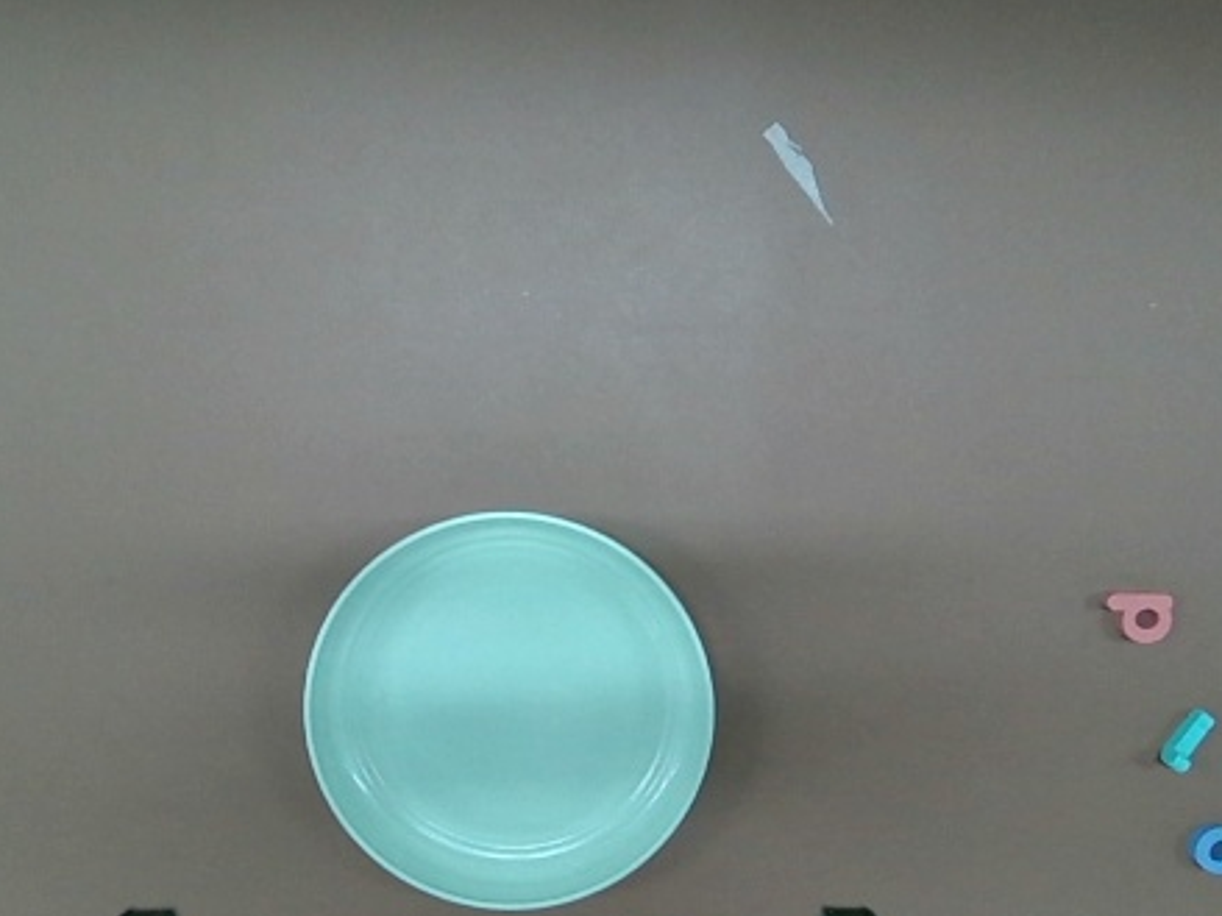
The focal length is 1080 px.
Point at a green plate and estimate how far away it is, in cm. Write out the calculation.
Pixel: (510, 708)
Edge pixels: (329, 801), (690, 621)
Size in pixels = sqrt((690 - 329)**2 + (801 - 621)**2) = 403 px
Real size ~ 19.9 cm
Depth = focal length * real size / size in pixels = 1080 * 19.9 / 403 = 53.3 cm
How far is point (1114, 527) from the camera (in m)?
0.53
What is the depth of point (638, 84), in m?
0.51
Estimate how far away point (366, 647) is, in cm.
53.6
